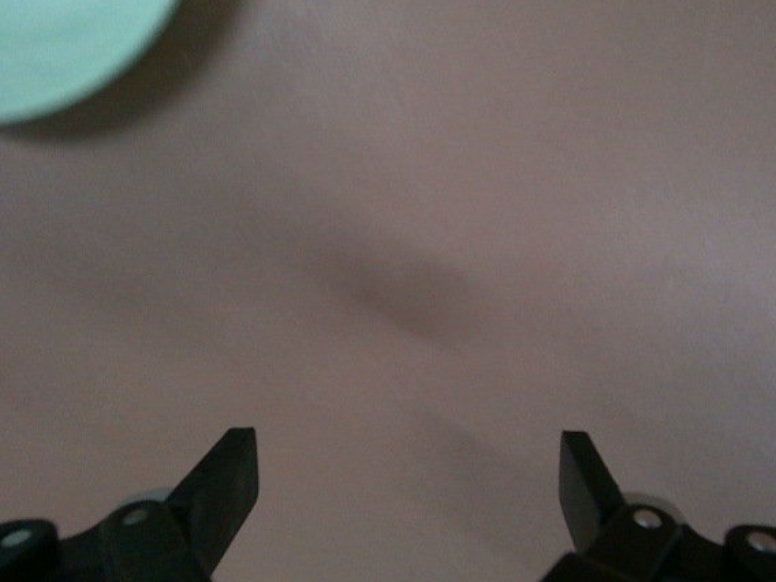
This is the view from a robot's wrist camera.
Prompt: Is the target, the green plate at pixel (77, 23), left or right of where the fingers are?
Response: Left

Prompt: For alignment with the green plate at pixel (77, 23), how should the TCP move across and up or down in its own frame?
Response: Left by 14.0cm, then up by 15.5cm

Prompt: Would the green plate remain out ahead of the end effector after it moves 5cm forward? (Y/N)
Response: Y

